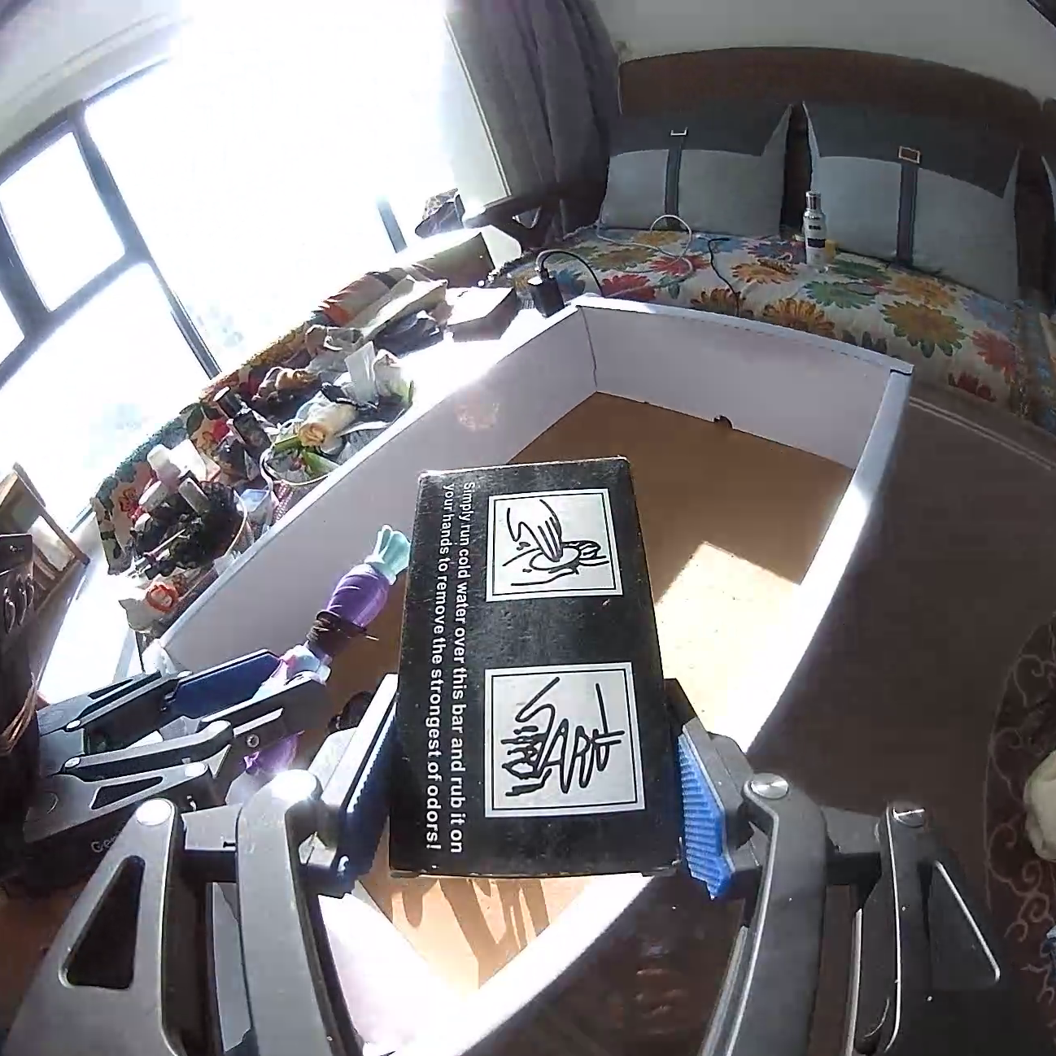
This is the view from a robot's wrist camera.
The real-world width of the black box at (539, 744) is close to 2.2 in.
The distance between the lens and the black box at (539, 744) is 3.8 in.
